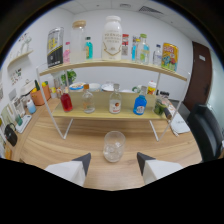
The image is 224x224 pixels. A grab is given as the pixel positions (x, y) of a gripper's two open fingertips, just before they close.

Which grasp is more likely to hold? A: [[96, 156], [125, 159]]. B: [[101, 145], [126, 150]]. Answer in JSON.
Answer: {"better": "B", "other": "misses"}

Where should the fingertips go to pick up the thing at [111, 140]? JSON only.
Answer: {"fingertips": [[101, 142], [128, 145]]}

